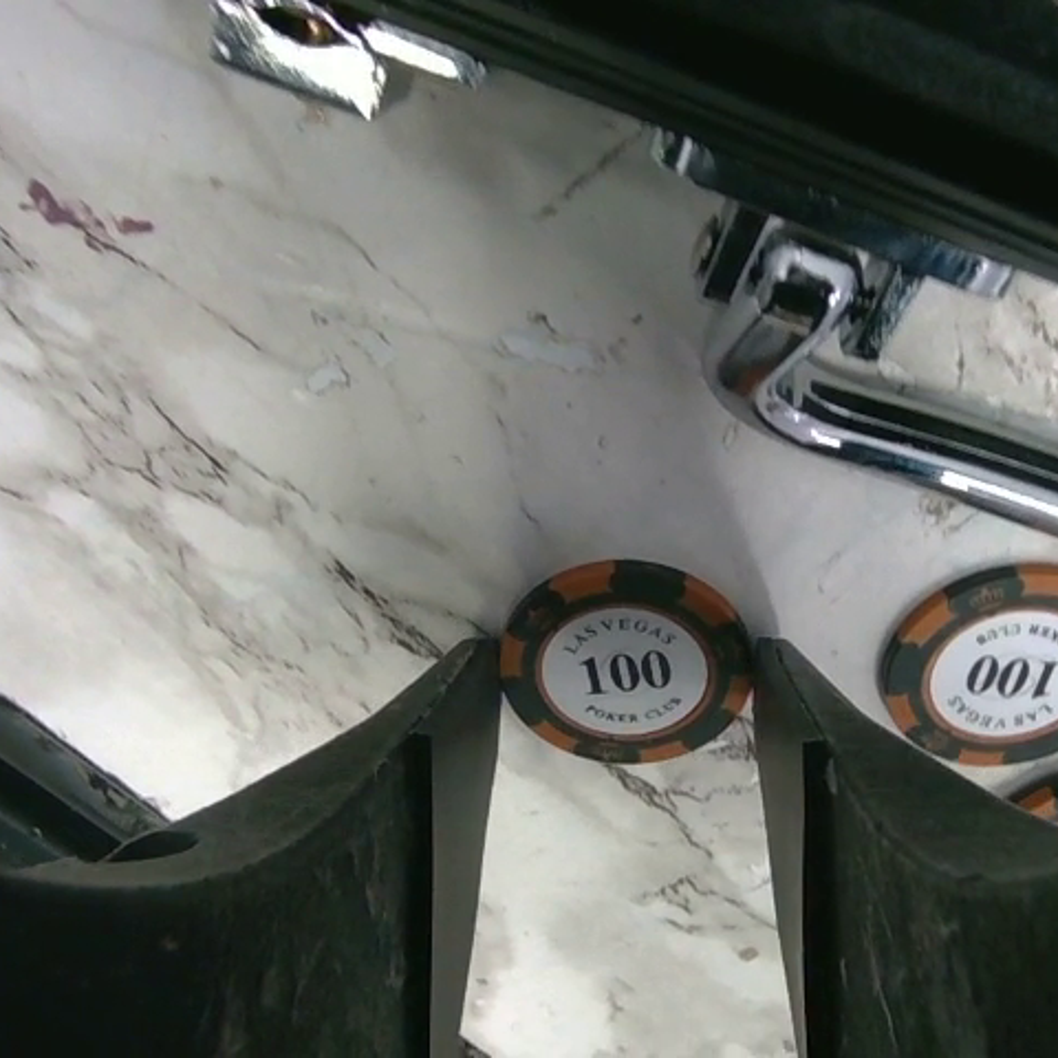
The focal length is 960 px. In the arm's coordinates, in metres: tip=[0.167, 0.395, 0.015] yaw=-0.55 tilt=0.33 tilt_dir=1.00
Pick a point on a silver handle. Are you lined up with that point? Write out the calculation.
Silver handle: at (836, 417)
Where the gripper would land: (630, 655)
Error right in the image ≈ 0.027 m
Error up in the image ≈ 0.044 m
Image right, in the arm's axes = (cos(yaw), sin(yaw)) = (cos(-0.55), sin(-0.55)) = (0.853, -0.523)
Image up, in the arm's axes = (-sin(yaw), cos(yaw)) = (0.523, 0.853)
Move = error right × image right + error up × image up = 0.027 × (0.853, -0.523) + 0.044 × (0.523, 0.853) = (0.046, 0.023) m
Goal = tip + move = (0.167, 0.395) + (0.046, 0.023) = (0.213, 0.418) m
Distance to move = √(0.046² + 0.023²) = 0.051 m
Lined up (within 0.02 m)? 0.051 ≥ 0.02, so no
